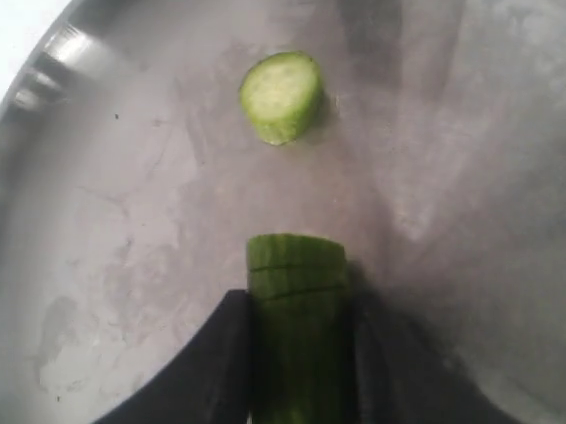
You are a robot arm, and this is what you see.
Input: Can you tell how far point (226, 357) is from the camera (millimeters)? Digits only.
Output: 88
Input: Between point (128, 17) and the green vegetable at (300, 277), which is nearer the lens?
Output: green vegetable at (300, 277)
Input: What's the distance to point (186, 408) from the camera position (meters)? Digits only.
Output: 0.072
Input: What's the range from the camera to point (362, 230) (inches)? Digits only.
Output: 5.0
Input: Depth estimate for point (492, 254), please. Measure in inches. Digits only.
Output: 4.6
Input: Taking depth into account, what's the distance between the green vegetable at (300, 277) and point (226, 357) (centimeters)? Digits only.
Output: 2.6
